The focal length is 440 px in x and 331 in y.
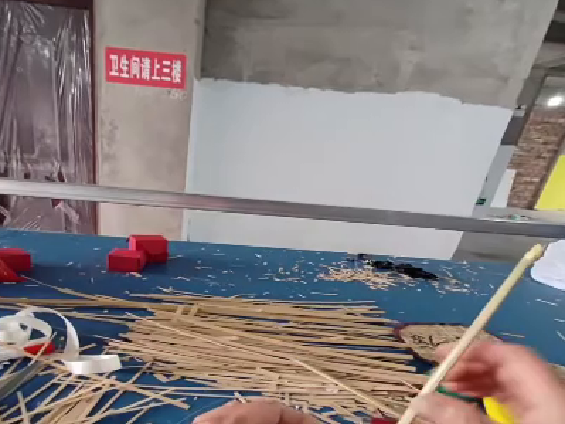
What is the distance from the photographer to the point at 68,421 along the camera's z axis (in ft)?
1.29

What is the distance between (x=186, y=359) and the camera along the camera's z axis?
1.840 ft

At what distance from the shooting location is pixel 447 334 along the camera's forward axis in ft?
2.49

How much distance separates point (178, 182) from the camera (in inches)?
106.82

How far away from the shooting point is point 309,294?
3.016ft

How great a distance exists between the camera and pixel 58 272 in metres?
0.89

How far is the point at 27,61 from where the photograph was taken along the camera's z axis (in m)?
2.81

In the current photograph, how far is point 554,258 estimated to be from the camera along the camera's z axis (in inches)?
52.56

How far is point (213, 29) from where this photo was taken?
9.713 feet
